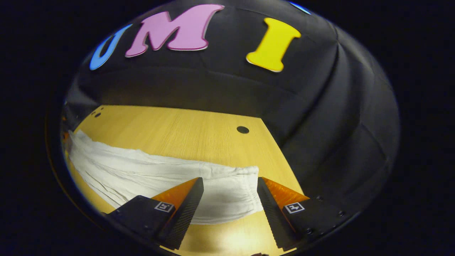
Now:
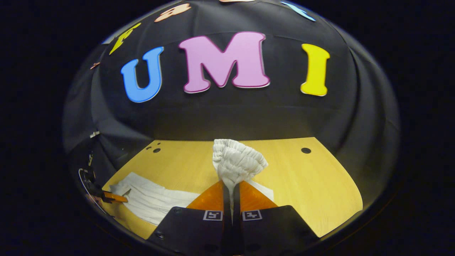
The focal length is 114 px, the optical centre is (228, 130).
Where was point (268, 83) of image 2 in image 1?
[205, 46]
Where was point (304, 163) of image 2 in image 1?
[234, 142]
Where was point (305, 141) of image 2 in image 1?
[247, 120]
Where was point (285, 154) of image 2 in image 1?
[212, 128]
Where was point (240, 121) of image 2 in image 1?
[170, 85]
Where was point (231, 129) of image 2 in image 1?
[161, 94]
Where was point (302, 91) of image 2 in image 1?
[247, 60]
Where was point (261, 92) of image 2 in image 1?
[196, 55]
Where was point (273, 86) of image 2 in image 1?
[213, 51]
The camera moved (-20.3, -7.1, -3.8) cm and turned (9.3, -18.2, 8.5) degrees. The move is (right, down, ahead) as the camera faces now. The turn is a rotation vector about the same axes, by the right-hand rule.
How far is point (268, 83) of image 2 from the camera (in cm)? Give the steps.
Match in image 1: (205, 46)
Lens distortion: too large to triangulate
Depth: about 44.4 cm
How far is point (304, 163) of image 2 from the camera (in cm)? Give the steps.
Match in image 1: (234, 142)
Lens distortion: too large to triangulate
Depth: about 44.0 cm
